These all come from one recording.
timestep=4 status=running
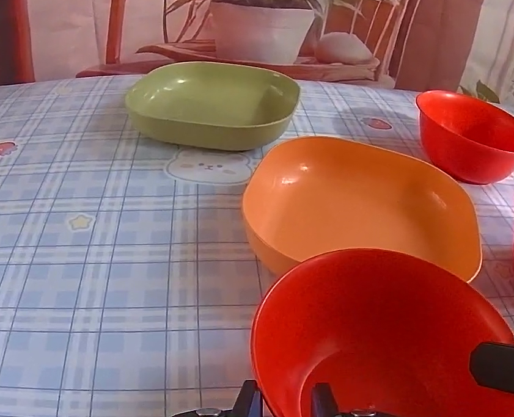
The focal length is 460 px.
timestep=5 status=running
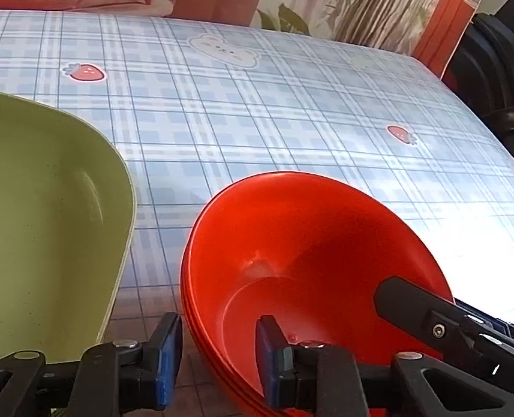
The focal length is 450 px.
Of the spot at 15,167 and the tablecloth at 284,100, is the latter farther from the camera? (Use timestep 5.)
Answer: yes
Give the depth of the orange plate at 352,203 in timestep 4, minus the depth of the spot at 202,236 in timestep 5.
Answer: 15.0 centimetres
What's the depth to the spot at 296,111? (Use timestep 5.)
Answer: 35.2 centimetres
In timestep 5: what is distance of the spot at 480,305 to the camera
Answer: 27.1 centimetres
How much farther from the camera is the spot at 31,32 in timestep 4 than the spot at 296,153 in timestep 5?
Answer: 23.1 centimetres
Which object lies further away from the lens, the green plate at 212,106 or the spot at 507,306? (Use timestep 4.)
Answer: the green plate at 212,106
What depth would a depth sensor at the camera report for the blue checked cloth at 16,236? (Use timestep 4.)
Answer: 27.2 centimetres
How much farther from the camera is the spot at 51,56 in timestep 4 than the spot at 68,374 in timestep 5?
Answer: 49.0 centimetres
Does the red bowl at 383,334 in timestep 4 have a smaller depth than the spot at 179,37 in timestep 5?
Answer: yes
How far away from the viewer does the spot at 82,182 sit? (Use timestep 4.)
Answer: 32.4 centimetres
